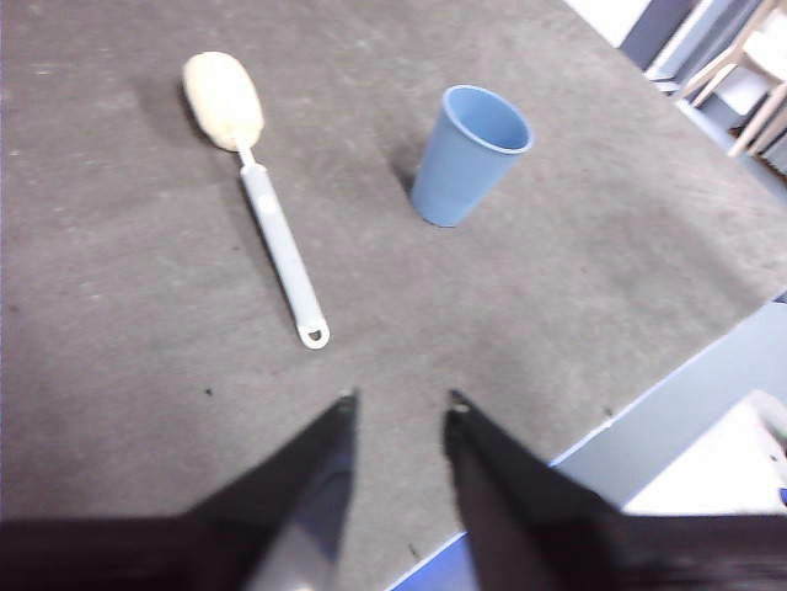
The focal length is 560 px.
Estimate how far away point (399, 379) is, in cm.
40.8
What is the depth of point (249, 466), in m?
0.331
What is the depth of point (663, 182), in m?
0.761
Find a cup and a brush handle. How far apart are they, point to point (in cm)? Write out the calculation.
Cup: pixel (471, 166), depth ~ 46.7 cm
Brush handle: pixel (310, 320), depth ~ 39.7 cm
Difference in the image plane ~ 17.6 cm
Depth difference = 46.7 - 39.7 = 7.0 cm
Distance = sqrt(difference in the image plane**2 + depth difference**2) = sqrt(17.6**2 + 7.0**2) = 18.9 cm
